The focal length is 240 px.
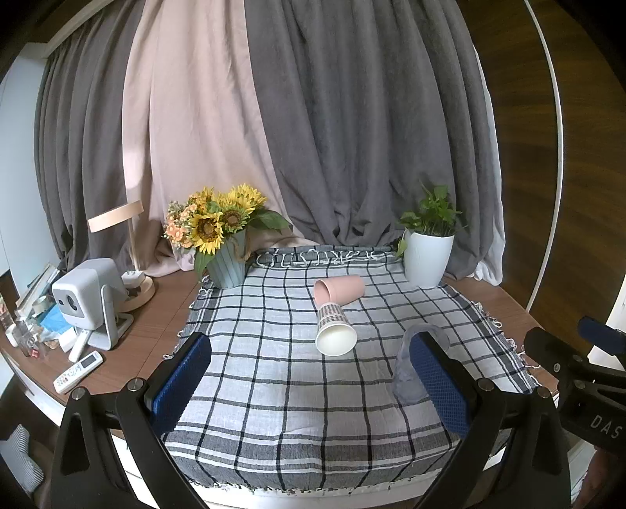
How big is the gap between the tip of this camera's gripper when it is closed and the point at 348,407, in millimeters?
263

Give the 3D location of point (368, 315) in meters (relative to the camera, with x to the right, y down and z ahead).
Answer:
(0.130, 0.111, 0.519)

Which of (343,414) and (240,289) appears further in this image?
(240,289)

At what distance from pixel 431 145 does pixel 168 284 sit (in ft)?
2.959

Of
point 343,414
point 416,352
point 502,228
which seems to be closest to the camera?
point 416,352

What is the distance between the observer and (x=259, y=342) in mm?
452

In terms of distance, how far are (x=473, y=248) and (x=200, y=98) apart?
913mm

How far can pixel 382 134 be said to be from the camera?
0.554m

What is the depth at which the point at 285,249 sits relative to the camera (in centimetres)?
76.6

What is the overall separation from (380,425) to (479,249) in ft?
1.919

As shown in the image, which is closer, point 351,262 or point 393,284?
point 393,284

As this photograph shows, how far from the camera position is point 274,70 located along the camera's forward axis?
1.668ft

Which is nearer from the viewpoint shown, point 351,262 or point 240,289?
point 240,289

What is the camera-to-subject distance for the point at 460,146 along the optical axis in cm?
50.2

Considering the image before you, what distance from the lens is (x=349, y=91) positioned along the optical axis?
0.561m

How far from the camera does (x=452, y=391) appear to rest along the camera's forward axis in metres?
0.066

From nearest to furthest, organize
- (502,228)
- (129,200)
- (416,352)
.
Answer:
(416,352) → (502,228) → (129,200)

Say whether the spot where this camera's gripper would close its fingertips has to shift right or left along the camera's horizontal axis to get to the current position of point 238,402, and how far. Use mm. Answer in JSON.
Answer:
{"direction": "left", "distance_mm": 114}

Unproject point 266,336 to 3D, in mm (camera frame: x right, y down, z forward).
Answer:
(-89, 143, 468)

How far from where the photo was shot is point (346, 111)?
58.8 centimetres

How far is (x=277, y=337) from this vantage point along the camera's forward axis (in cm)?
46.8

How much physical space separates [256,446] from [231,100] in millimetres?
774

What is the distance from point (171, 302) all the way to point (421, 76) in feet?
3.097

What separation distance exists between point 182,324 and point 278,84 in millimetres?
679

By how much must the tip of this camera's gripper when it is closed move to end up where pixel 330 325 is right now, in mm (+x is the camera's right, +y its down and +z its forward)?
(35, 66, 267)

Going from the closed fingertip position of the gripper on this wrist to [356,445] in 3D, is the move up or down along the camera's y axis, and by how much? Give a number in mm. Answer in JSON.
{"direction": "down", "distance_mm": 207}

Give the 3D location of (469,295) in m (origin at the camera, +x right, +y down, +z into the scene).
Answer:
(0.445, 0.083, 0.561)
